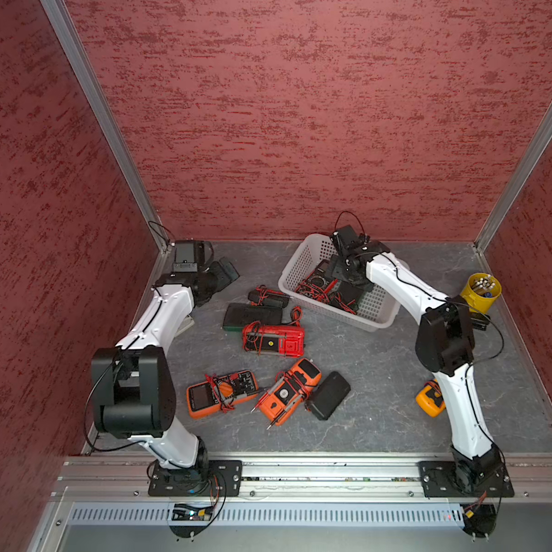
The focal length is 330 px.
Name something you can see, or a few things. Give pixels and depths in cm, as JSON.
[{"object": "black flat multimeter", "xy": [330, 392], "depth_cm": 85.6}, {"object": "orange multimeter with probes", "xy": [289, 388], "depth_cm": 84.5}, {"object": "orange grey multimeter", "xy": [211, 396], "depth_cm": 82.9}]
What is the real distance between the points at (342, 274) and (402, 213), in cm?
41.3
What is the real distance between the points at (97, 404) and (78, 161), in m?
0.638
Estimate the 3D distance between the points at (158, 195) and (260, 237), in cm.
37.1
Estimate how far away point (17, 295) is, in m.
0.640
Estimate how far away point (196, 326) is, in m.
1.022
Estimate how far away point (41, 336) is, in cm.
69.8
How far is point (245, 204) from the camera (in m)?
1.140
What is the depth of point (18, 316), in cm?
64.4
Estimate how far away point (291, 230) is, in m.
1.234
